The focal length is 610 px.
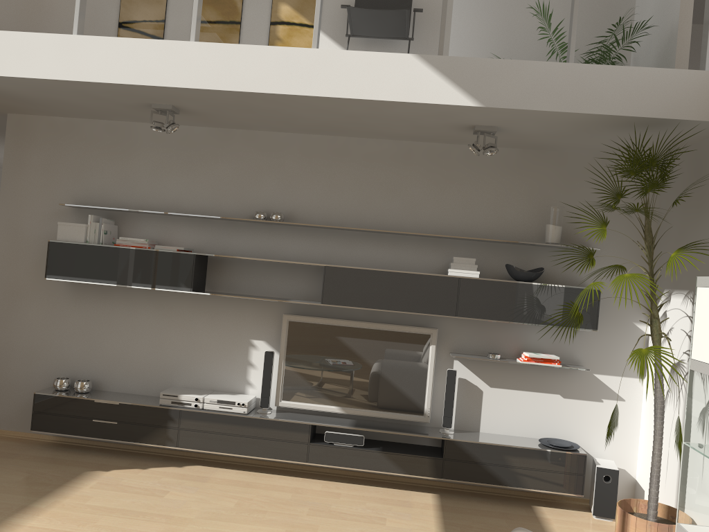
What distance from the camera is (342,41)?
16.3ft

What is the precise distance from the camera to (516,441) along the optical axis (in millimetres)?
4619

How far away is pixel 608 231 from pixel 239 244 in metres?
2.92

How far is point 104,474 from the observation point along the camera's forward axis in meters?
4.45

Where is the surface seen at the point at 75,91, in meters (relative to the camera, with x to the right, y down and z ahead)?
(-1.94, -1.21, 4.27)

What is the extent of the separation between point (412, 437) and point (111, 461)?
2.34 meters

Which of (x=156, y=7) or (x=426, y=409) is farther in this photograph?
(x=156, y=7)

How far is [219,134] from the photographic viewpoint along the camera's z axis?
198 inches

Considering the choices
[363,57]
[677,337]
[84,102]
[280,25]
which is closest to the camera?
[363,57]

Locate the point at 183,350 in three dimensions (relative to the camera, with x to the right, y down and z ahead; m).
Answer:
(-1.40, 0.69, 5.03)

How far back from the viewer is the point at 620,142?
433cm

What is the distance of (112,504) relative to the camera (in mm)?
3941

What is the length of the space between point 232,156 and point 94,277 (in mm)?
1444

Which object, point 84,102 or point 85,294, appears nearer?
point 84,102

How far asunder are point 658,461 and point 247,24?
439cm

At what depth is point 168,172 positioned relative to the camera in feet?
16.6

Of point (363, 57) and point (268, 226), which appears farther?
point (268, 226)

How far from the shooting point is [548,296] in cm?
449

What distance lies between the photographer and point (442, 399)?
190 inches

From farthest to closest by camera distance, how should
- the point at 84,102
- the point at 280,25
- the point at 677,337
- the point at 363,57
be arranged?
1. the point at 280,25
2. the point at 84,102
3. the point at 677,337
4. the point at 363,57

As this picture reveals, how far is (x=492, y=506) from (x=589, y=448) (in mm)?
906

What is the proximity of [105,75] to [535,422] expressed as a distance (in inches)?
156

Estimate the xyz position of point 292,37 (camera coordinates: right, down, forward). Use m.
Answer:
(-0.50, -1.85, 4.98)
